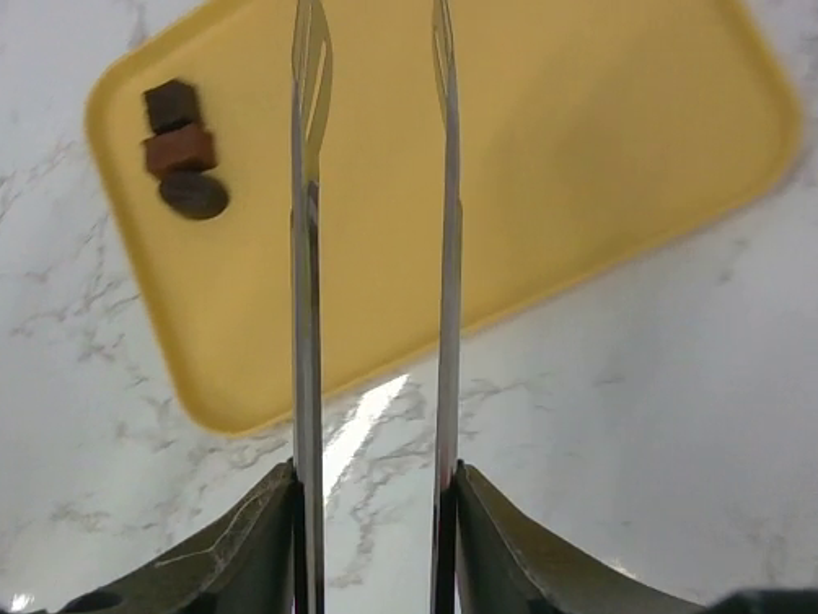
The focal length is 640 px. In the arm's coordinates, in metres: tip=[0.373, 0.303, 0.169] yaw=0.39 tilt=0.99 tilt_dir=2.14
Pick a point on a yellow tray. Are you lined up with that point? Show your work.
Yellow tray: pixel (626, 121)
Where the gripper would land if lowered straight down: (464, 469)
Offset right in the picture ≈ 0.076 m
Offset up in the picture ≈ 0.155 m
Picture right, in the arm's axes = (cos(yaw), sin(yaw)) = (cos(0.39), sin(0.39)) = (0.925, 0.380)
Picture up, in the arm's axes = (-sin(yaw), cos(yaw)) = (-0.380, 0.925)
Move = offset right × picture right + offset up × picture up = 0.076 × (0.925, 0.380) + 0.155 × (-0.380, 0.925) = (0.011, 0.172) m
Goal = tip + move = (0.373, 0.303) + (0.011, 0.172) = (0.384, 0.475) m
Distance to move = √(0.011² + 0.172²) = 0.172 m
Lined up (within 0.02 m)? 0.172 ≥ 0.02, so no
